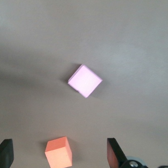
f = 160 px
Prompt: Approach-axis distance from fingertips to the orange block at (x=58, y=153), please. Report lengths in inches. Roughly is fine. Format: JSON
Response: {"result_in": 10}

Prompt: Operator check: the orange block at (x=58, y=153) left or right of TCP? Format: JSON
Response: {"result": "left"}

